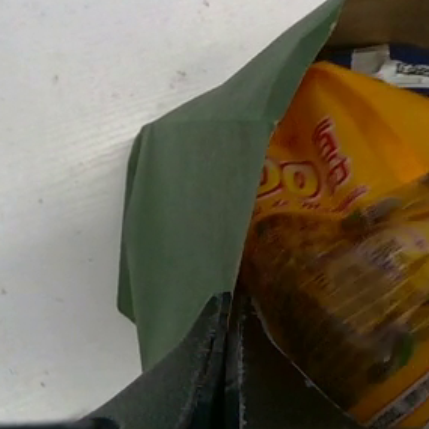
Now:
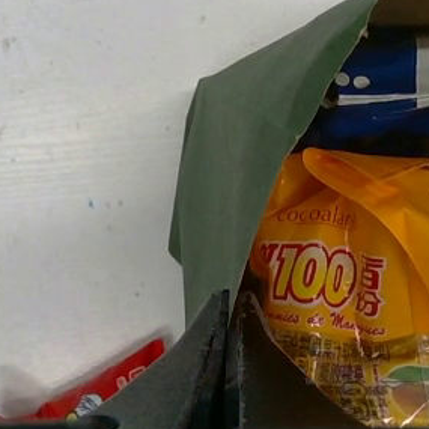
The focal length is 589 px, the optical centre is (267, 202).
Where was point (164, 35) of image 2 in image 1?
[16, 102]
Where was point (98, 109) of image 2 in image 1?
out of view
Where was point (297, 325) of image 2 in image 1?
hidden
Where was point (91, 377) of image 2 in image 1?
out of view
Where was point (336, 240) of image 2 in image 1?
hidden
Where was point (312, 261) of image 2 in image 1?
hidden
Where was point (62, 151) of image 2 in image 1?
out of view
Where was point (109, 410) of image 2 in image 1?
on the gripper
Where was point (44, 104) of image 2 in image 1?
out of view
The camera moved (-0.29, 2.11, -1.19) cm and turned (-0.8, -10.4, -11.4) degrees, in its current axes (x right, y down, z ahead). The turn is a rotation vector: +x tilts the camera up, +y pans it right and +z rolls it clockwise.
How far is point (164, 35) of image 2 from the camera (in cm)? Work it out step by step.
Same point in image 1: (16, 102)
Lens distortion: small
Corrected for the turn = (16, 102) rotated by (0.8, 10.4, 11.4) degrees = (157, 64)
Shift in y = 64 − 35 = 29 px
Pixels from centre = 64 − 202 = -138 px
Depth = (focal length × move down − pixels from centre × move ahead) / shift = (589 × 2.11 − (-138) × (-1.19)) / 29 = (1242.79 − 164.22) / 29 = 1078.57 / 29 = 37.2 cm
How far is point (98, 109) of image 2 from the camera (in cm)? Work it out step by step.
Same point in image 1: out of view, so can't triangulate
Depth ≈ 36.3 cm
